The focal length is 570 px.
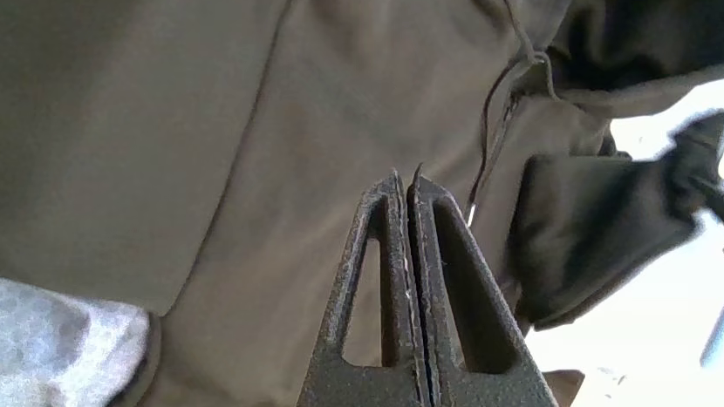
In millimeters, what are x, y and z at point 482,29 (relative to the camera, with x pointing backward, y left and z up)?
(-365, -77, 112)

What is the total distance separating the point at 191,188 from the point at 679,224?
0.478m

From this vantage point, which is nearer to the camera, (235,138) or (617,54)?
(235,138)

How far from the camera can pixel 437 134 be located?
1.253ft

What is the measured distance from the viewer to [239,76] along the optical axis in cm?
24.9

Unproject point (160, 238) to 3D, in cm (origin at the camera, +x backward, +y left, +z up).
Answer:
(-25.0, 8.9, -1.5)

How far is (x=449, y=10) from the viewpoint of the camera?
333mm

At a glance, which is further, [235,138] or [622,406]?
[622,406]

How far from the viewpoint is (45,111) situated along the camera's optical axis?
20.6 centimetres

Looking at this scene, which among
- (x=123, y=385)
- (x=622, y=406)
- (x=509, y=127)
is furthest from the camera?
(x=622, y=406)

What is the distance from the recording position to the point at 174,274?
26.2 centimetres

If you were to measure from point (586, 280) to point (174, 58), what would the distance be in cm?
46.0

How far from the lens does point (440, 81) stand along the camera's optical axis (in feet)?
1.180

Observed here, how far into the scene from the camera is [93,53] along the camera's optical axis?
0.208 metres

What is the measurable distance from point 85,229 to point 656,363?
69.01 inches

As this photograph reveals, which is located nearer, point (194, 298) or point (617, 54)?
point (194, 298)

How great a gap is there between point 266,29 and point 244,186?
7.4cm

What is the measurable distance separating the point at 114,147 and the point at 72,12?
5.1cm

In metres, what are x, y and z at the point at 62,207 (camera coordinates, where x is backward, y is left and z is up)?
(-0.219, 0.117, -0.001)

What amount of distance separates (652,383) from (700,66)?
1.486m

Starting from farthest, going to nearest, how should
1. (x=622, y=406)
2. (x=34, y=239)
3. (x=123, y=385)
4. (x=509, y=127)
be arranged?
(x=622, y=406) > (x=509, y=127) > (x=123, y=385) > (x=34, y=239)

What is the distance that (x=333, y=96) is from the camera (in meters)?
0.296

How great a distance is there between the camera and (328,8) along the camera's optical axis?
0.890 feet
